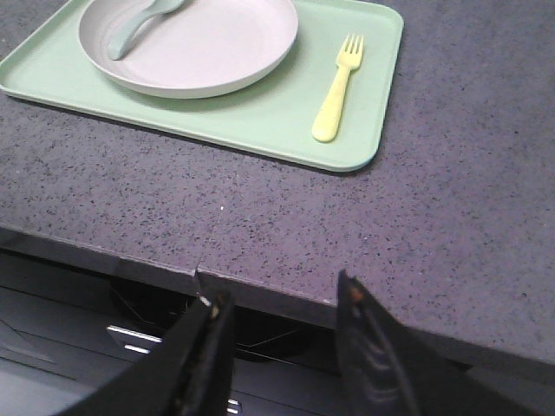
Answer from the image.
What's the camera's distance to the spot at 500,218?
Options: 148.3 cm | 16.5 cm | 34.3 cm | 71.3 cm
Answer: 34.3 cm
How much distance separates the camera from the spot at 548,172?
Options: 132.1 cm | 37.3 cm | 19.8 cm | 70.2 cm
Answer: 37.3 cm
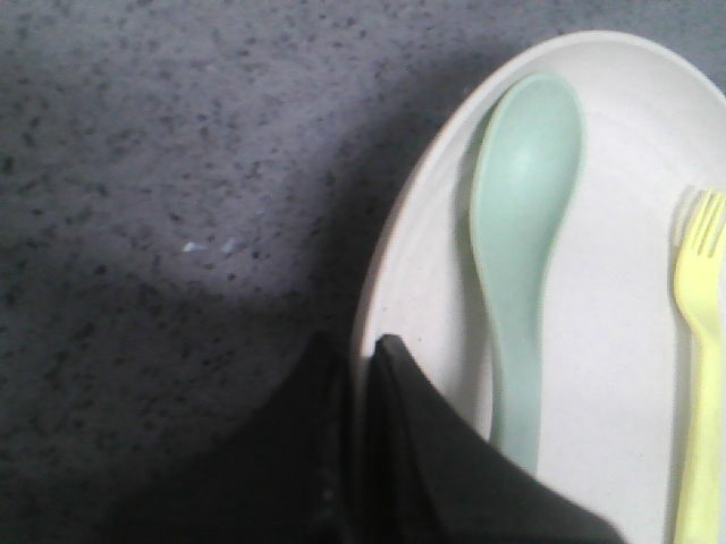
What's the camera's distance to the spot at 496,400?
Options: 10.7 cm | 16.5 cm
Answer: 16.5 cm
How much distance separates the camera from the spot at 62,484?
Options: 91.7 cm | 22.3 cm | 11.0 cm | 45.2 cm
Answer: 11.0 cm
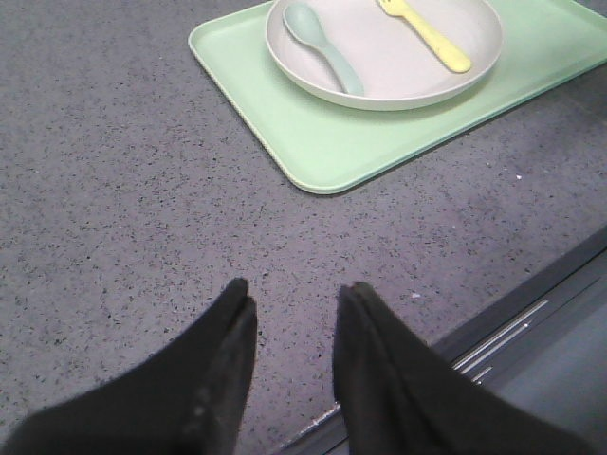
What's the camera's distance to the spot at 82,51?
Options: 29.3 cm | 17.5 cm | 48.9 cm
Answer: 48.9 cm
How much distance separates the camera from the spot at 26,58?
Options: 98.3 cm | 48.6 cm | 198.6 cm
Answer: 48.6 cm
